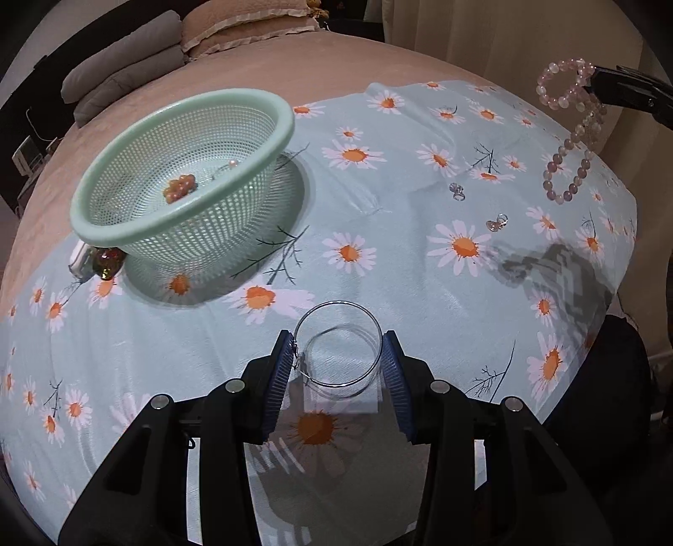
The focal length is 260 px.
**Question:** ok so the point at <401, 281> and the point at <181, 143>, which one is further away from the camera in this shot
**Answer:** point at <181, 143>

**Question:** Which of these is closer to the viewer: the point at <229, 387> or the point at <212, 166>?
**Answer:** point at <229, 387>

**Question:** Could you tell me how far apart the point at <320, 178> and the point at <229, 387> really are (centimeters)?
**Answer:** 21.3

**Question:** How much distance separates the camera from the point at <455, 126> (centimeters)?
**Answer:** 30.2

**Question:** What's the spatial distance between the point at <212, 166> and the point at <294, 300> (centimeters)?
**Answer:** 19.1

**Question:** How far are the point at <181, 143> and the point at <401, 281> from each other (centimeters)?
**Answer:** 28.2

